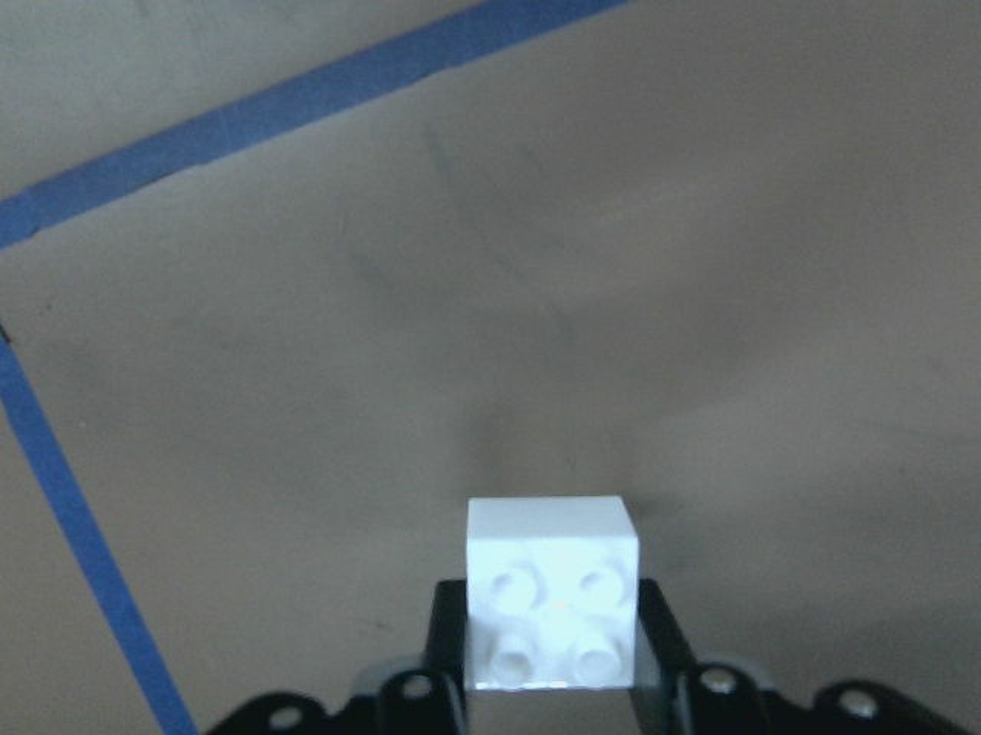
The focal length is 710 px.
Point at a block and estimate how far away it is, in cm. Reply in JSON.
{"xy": [549, 559], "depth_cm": 13.5}
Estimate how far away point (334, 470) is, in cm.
17.4
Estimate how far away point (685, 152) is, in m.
0.151
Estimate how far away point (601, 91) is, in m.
0.150
